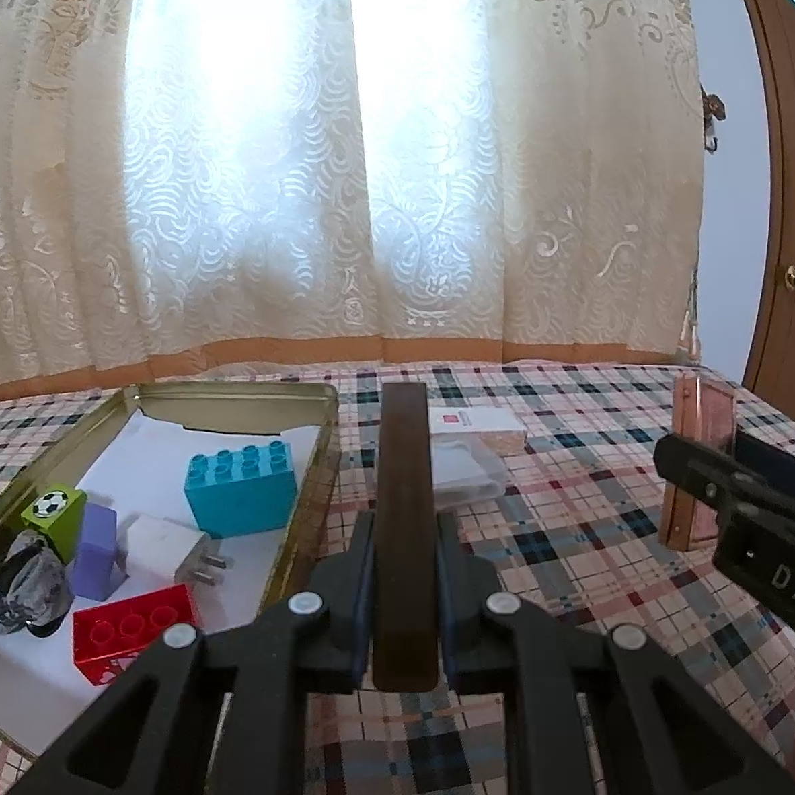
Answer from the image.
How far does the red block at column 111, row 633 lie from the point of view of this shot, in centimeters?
That's 12.7 cm.
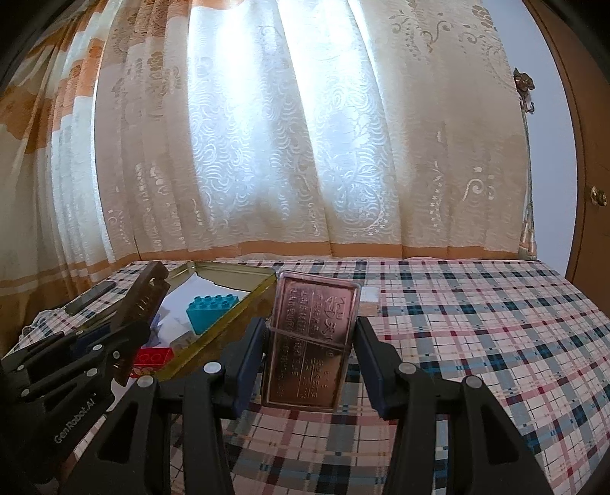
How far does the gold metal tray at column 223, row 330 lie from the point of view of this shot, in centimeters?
That's 22.4 cm.
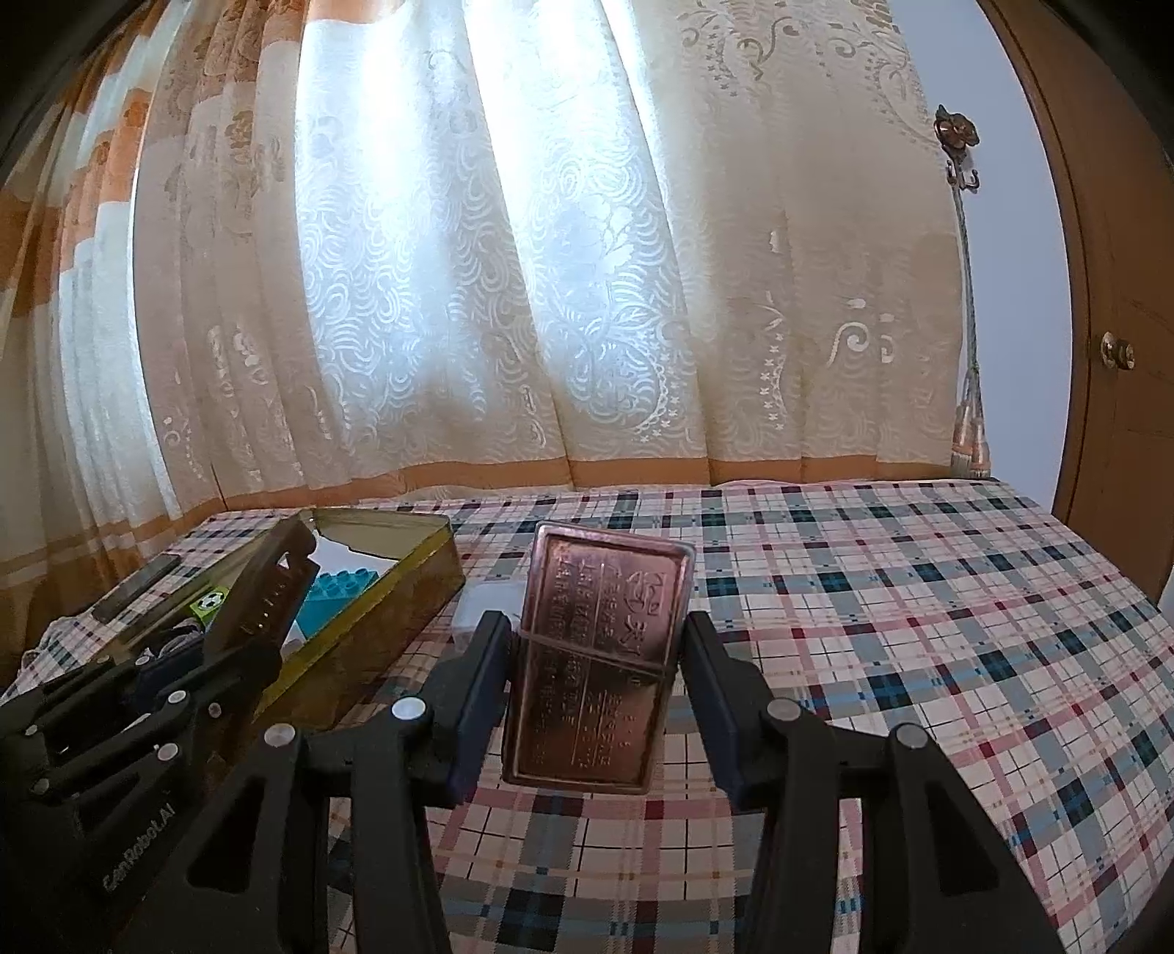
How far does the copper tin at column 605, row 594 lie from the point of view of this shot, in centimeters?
That's 11.3 cm.
